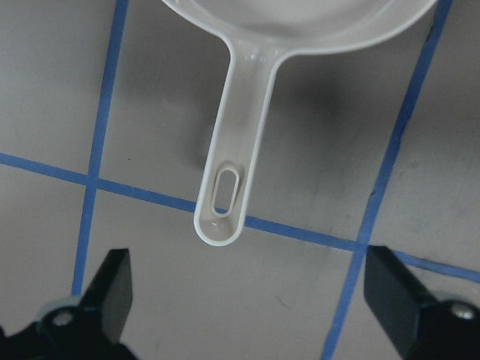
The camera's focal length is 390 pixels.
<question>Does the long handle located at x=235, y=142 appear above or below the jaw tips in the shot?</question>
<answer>above</answer>
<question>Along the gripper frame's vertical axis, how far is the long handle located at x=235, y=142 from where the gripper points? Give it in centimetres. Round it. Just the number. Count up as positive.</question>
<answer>3</answer>
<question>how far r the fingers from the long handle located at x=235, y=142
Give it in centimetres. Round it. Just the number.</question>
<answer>11</answer>
